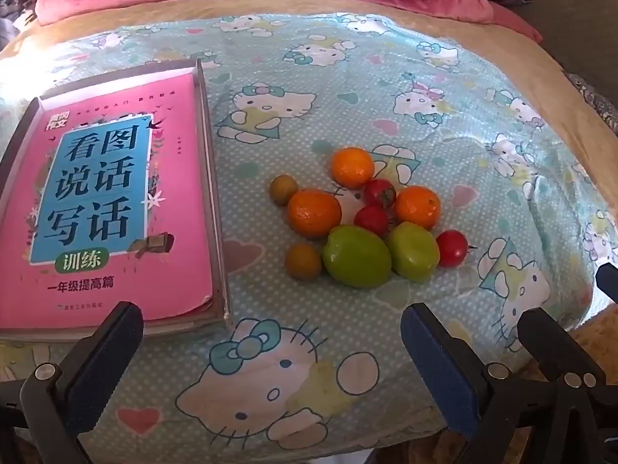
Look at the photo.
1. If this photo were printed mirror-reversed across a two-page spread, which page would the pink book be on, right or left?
Right.
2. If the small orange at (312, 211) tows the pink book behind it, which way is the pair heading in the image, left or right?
Right.
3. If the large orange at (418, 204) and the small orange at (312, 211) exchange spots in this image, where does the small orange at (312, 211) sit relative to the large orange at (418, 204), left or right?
Right.
